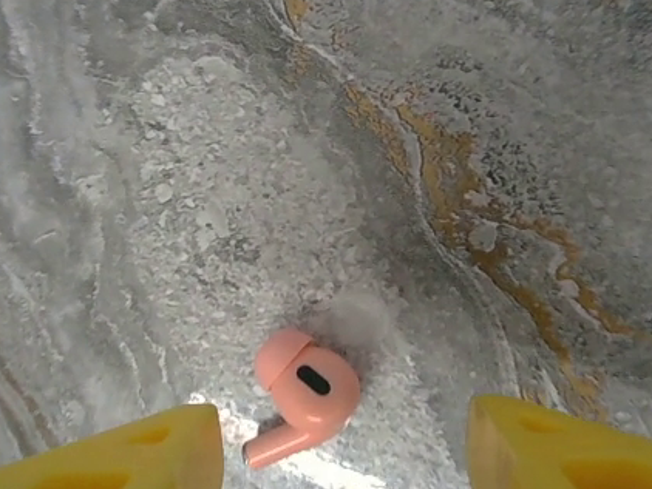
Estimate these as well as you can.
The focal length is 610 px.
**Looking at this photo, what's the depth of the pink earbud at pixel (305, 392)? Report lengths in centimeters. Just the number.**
11.0

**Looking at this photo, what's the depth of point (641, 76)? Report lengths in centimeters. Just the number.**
9.6

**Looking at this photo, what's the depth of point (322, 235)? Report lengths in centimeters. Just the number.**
11.7

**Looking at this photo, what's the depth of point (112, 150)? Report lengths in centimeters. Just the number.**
12.7

